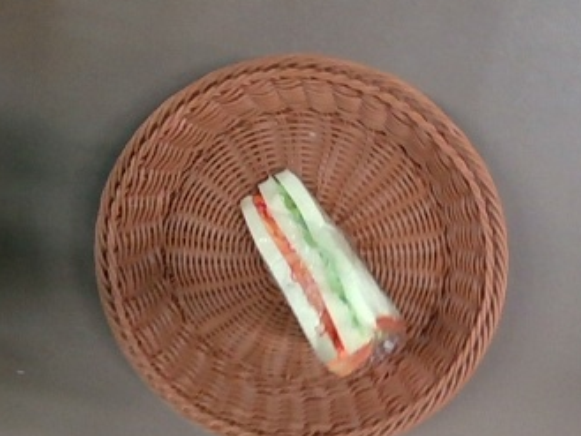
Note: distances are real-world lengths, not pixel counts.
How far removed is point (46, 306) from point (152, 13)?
9.69 inches

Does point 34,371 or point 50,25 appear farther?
point 34,371

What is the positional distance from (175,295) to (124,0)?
8.67 inches

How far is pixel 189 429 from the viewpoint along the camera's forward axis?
1.906 ft

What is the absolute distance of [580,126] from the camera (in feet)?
1.64

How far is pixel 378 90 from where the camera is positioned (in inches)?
17.86

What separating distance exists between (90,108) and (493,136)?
302 mm

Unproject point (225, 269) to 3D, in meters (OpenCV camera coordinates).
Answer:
(-0.049, 0.040, 0.536)

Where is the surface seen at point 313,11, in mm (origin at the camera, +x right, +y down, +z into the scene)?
(18, -147, 506)

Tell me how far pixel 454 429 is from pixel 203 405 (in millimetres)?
210

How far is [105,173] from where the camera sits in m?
0.55

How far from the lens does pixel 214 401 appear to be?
0.53 m

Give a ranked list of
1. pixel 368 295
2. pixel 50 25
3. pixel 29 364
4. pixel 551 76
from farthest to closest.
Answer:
pixel 29 364 → pixel 50 25 → pixel 551 76 → pixel 368 295

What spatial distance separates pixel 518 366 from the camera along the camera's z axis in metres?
0.54

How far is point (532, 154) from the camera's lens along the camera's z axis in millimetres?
507

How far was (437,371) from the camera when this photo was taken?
499 millimetres

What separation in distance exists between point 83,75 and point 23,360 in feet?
0.79

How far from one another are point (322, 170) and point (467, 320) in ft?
0.50

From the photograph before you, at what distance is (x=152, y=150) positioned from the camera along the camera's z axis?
0.49 metres

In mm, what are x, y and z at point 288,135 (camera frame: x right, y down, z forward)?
(0, -60, 510)

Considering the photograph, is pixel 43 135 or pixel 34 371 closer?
pixel 43 135

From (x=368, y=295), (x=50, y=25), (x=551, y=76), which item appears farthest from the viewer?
(x=50, y=25)

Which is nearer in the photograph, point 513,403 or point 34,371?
point 513,403
